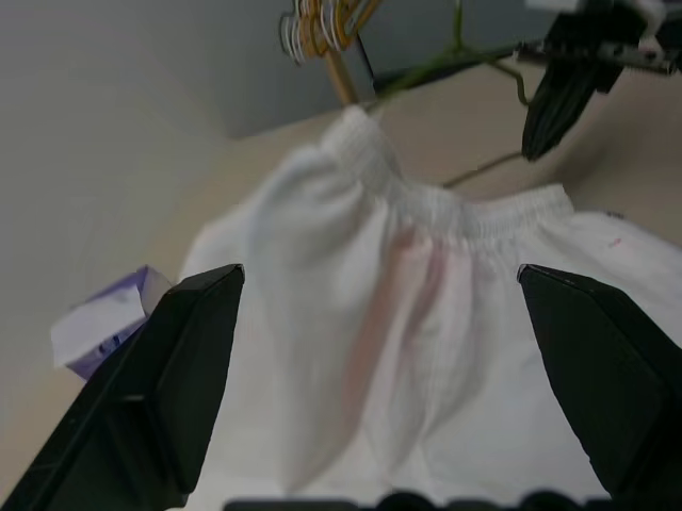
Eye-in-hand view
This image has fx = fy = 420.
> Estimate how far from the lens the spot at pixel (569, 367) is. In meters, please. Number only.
0.083
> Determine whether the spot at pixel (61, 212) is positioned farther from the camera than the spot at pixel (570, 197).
Yes
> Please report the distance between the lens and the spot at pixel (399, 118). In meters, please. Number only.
0.658
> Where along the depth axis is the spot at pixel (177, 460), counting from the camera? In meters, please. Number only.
0.067
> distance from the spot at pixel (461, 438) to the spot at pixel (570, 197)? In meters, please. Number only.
0.247
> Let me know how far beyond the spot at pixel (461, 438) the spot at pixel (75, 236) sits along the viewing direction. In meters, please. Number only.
0.306
